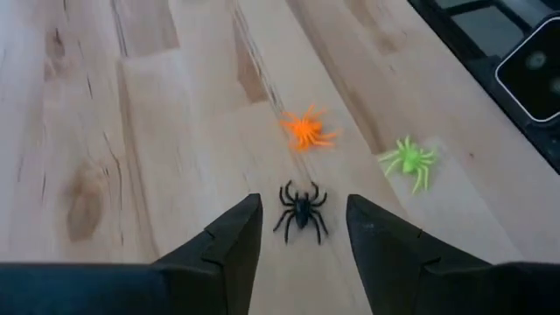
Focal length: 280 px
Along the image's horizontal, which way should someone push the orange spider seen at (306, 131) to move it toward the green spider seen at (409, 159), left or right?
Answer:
right
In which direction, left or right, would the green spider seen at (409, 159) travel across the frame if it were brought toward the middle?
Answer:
left
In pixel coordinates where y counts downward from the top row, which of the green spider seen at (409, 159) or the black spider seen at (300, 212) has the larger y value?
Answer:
the black spider
